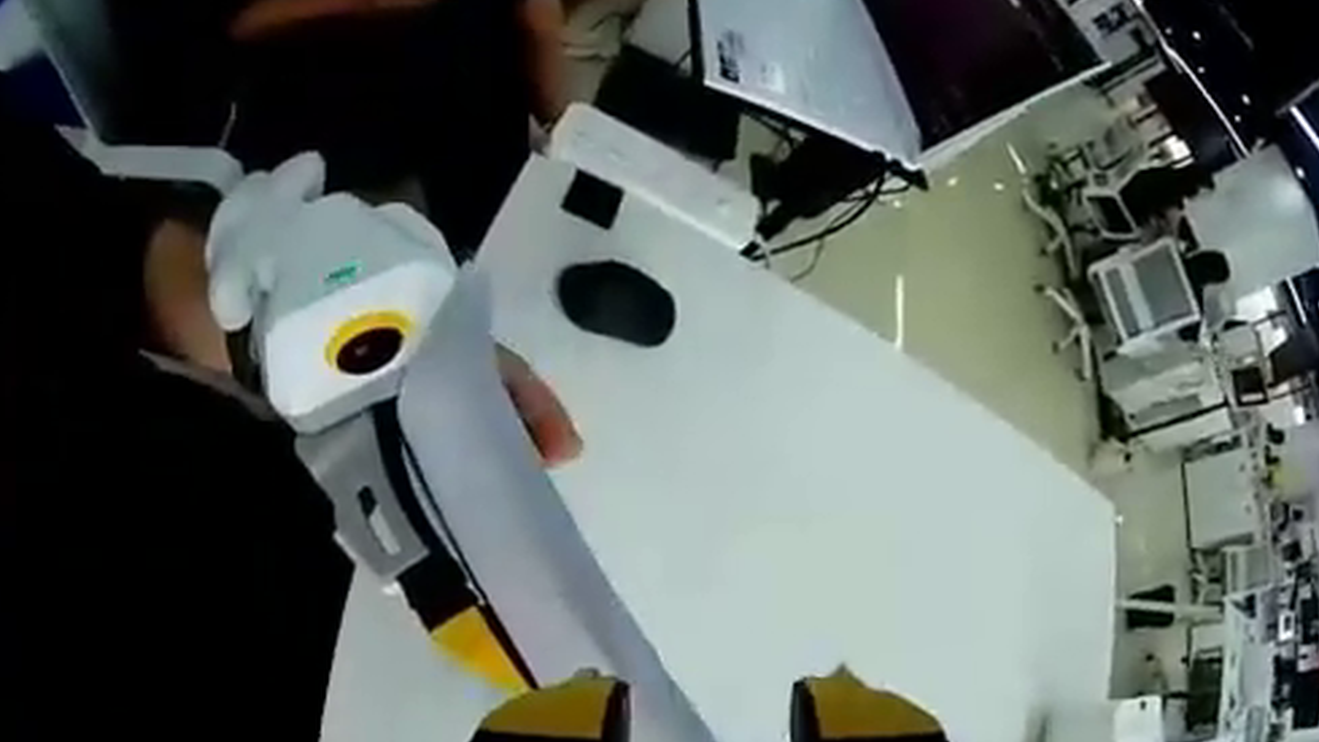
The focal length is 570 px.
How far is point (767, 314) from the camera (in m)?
0.56
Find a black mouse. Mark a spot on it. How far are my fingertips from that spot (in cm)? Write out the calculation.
Where the fingertips would meet: pixel (754, 657), depth ≈ 12.8 cm
Black mouse: pixel (608, 298), depth ≈ 44.7 cm
Ahead = object depth - fingertip depth = 44.7 - 12.8 = 31.9 cm
Right of the fingertips ≈ -9.2 cm
Down from the fingertips ≈ -15.9 cm
Straight-line distance = √(ahead² + right² + down²) = √(31.9² + (-9.2)² + (-15.9)²) = 36.8 cm
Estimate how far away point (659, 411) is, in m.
0.47
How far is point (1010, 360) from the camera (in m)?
2.41
